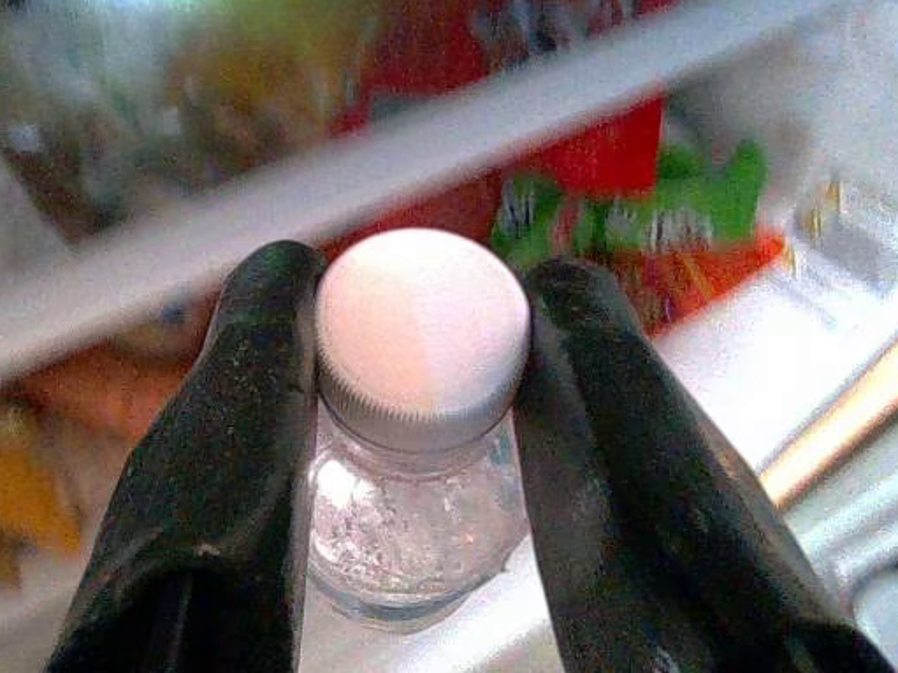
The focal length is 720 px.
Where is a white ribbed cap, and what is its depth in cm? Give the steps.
Location: (420, 311)
Opposite edges: (423, 229), (423, 450)
Size in the image = 450 - 229 = 221 px
Real size ≈ 3.0 cm
Depth = focal length × real size / size in the image = 720 × 3.0 / 221 = 9.8 cm
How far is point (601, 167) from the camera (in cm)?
32.6
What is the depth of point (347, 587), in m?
0.120
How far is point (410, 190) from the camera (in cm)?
22.5
